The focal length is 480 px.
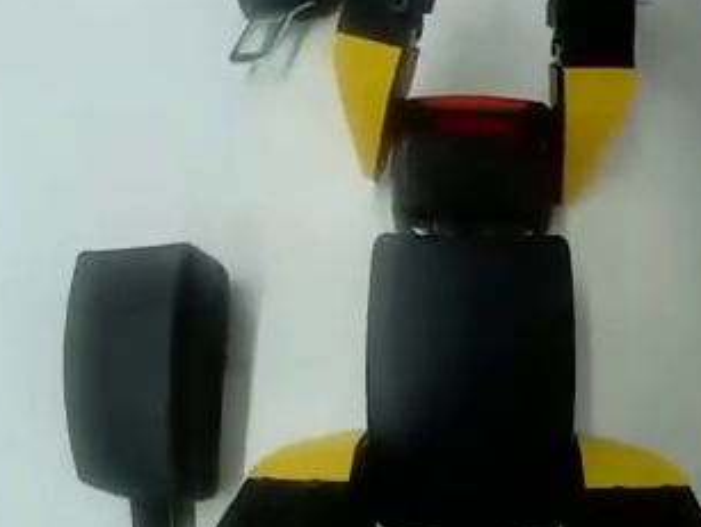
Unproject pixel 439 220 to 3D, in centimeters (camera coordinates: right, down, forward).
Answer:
(2.5, -1.2, 13.6)

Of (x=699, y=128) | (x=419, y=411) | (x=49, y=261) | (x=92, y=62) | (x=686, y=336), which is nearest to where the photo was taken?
(x=419, y=411)

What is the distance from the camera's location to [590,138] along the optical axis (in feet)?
0.421

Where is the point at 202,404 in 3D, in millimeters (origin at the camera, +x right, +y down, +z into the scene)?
(-44, 41, 131)

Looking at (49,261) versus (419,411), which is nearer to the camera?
(419,411)

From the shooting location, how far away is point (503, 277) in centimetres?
10.6

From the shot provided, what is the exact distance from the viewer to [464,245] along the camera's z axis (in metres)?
0.111

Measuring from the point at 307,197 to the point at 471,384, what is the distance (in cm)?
9.4

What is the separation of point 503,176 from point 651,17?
0.482ft

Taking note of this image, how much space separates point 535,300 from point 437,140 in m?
0.058

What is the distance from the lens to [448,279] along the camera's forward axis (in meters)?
0.109

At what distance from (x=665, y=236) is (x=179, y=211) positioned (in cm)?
17.6

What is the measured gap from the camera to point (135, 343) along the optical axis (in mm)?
125

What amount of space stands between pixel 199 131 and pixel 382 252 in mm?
118

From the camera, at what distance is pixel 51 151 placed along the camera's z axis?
0.692 ft

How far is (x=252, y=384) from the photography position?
0.145 m

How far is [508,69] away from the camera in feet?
0.585

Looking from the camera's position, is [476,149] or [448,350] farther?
[476,149]

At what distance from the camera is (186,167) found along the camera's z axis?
18.6 cm

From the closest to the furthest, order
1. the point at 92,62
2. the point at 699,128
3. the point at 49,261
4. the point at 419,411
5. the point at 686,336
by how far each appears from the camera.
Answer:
the point at 419,411 < the point at 686,336 < the point at 699,128 < the point at 49,261 < the point at 92,62

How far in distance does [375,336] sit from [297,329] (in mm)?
46

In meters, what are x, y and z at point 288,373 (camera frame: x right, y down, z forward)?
(-0.020, 0.033, 0.145)

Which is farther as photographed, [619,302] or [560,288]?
[619,302]
